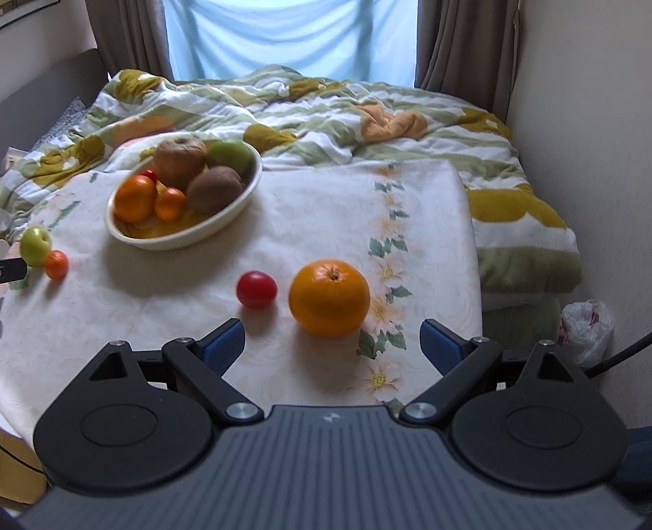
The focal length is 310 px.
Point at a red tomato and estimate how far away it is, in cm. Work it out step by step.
Location: (256, 289)
Opposite edges: (247, 307), (264, 273)
Apparent size = √((264 − 247)² + (307 − 273)²) = 38 px
True size ≈ 3.0 cm
Distance = focal length × true size ÷ apparent size = 310 × 3.0 ÷ 38 = 24.5 cm
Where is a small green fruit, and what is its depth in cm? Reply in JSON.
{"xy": [232, 153], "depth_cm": 31.4}
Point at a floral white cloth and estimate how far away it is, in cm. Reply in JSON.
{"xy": [399, 223], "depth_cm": 30.0}
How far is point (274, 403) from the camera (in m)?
0.187
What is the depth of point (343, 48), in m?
1.220
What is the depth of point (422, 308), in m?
0.232
